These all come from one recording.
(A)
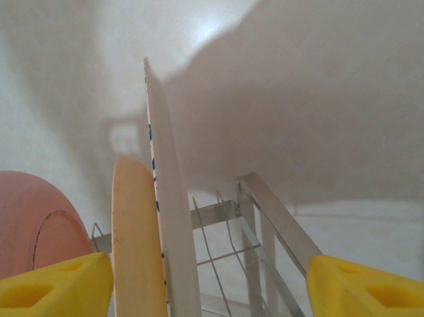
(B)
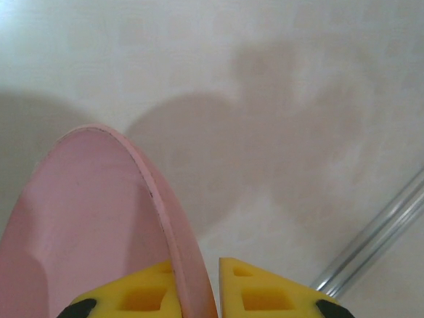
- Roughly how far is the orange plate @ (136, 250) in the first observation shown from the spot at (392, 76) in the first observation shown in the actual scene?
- Around 27.2 cm, point to point.
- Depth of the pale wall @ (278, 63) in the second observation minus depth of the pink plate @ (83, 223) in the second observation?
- 17.5 cm behind.
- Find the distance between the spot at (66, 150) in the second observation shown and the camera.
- 14.4 cm, roughly.
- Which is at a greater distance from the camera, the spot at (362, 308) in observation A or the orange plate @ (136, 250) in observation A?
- The orange plate @ (136, 250) in observation A, I'd say.
